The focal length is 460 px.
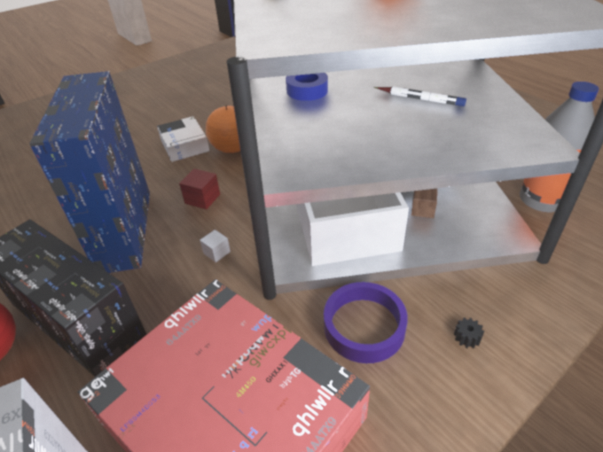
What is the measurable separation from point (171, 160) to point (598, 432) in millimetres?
1211

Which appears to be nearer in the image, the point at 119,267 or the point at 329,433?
the point at 329,433

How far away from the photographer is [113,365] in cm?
43.1

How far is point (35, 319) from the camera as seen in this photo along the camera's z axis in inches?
20.25

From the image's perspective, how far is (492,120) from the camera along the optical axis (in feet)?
1.78

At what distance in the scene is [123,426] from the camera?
0.39 meters

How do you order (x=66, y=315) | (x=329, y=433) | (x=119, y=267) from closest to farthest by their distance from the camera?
1. (x=329, y=433)
2. (x=66, y=315)
3. (x=119, y=267)

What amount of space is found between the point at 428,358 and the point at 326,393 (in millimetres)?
145

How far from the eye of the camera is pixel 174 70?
3.474ft

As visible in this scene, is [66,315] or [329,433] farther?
[66,315]

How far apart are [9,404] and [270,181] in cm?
30.1

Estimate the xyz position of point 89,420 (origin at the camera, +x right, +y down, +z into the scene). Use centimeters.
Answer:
(-20.8, 19.0, 45.9)

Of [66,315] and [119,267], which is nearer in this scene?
[66,315]

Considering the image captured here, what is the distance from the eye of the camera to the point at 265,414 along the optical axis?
1.279 ft

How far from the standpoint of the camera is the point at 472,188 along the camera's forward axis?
66.9 centimetres

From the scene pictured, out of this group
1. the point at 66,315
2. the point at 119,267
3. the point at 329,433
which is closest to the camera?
the point at 329,433

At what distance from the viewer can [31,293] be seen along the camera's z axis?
1.505 ft

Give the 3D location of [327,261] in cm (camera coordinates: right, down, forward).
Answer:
(3.3, 4.3, 57.0)

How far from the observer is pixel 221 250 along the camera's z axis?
604 mm

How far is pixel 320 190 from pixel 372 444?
245mm

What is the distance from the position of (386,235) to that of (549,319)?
0.675 ft

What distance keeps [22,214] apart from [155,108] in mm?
342

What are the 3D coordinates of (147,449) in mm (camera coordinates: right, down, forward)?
(-122, 178, 374)
